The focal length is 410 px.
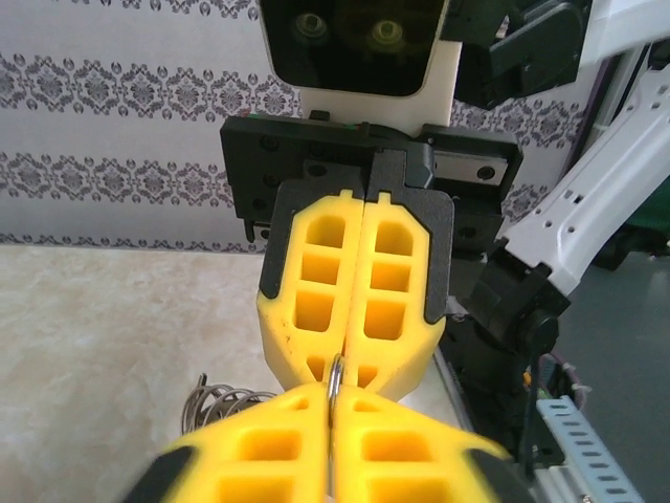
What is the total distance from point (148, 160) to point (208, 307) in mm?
261

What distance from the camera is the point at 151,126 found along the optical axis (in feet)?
1.92

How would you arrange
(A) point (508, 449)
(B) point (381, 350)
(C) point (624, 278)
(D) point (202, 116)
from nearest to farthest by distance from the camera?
1. (B) point (381, 350)
2. (A) point (508, 449)
3. (D) point (202, 116)
4. (C) point (624, 278)

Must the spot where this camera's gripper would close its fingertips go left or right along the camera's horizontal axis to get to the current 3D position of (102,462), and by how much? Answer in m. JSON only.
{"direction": "left", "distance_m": 0.181}

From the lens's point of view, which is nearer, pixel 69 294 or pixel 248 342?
pixel 248 342

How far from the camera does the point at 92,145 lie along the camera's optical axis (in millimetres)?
591

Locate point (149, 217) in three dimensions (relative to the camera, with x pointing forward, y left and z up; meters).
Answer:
(0.654, 0.285, 0.060)

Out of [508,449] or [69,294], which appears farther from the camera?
[69,294]

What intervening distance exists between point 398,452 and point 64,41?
0.65 meters

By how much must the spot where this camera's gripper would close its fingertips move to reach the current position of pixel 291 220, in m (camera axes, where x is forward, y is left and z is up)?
(0.026, 0.011, 0.044)

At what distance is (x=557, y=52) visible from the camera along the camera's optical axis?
0.642 feet

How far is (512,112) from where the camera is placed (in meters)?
0.61

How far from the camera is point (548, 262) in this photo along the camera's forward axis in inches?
13.22

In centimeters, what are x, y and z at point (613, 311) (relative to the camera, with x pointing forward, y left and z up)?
(57.1, -40.1, -8.0)

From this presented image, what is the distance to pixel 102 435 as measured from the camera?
0.35m

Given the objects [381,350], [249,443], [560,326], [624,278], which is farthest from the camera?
[624,278]

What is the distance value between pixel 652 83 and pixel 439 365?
31.9 cm

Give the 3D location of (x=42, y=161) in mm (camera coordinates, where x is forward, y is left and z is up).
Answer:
(597, 419, 136)

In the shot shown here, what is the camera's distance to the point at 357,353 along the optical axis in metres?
0.10

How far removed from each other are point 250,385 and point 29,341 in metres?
0.24

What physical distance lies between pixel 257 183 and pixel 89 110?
546mm

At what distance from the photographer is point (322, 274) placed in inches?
4.65

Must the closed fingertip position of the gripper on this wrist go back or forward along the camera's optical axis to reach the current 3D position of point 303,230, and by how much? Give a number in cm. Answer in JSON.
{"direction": "forward", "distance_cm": 2.4}

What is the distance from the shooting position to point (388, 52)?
10.7 cm

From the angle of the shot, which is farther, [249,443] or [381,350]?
[381,350]

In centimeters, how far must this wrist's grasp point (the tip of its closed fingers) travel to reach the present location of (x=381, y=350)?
1.9

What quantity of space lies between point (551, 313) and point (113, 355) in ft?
1.37
